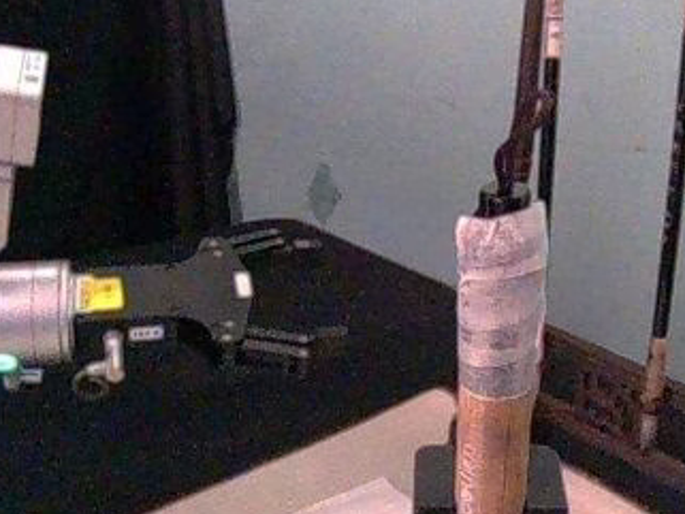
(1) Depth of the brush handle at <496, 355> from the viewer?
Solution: around 12.5 cm
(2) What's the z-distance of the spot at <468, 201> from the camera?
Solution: around 79.7 cm
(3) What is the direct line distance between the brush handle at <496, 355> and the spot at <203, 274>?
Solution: around 40.1 cm
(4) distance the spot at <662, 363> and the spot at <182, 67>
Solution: around 82.4 cm
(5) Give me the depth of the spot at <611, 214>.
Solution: around 65.7 cm
